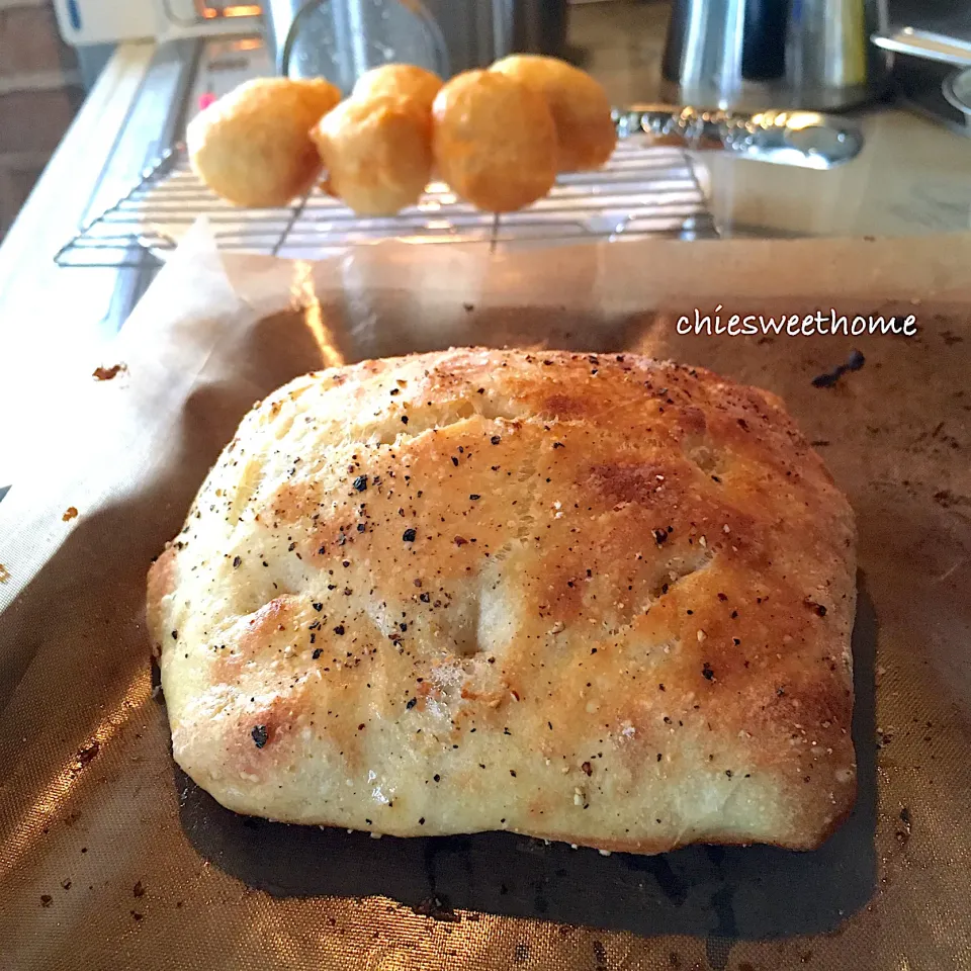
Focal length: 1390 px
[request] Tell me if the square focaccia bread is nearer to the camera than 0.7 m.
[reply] yes
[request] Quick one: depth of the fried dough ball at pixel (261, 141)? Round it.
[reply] 0.50 m
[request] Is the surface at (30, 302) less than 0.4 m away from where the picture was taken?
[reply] no
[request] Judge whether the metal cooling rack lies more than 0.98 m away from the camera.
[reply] no
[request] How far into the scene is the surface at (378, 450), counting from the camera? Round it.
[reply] 0.39 m
